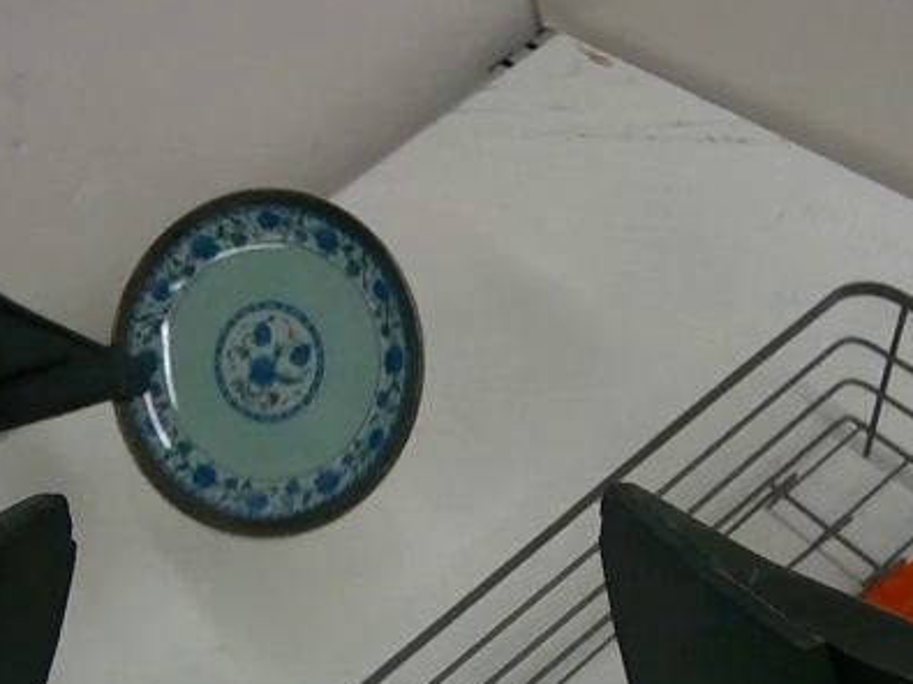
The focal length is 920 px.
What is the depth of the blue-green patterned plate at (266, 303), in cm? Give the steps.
Physical span: about 14.9 cm
Opposite edges: (268, 190), (268, 532)
Span in pixels = 532 - 190 = 342 px
Distance = focal length * physical span / span in pixels = 920 * 14.9 / 342 = 40.1 cm
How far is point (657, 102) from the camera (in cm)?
72.8
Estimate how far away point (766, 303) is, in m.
0.594
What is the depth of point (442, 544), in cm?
56.7
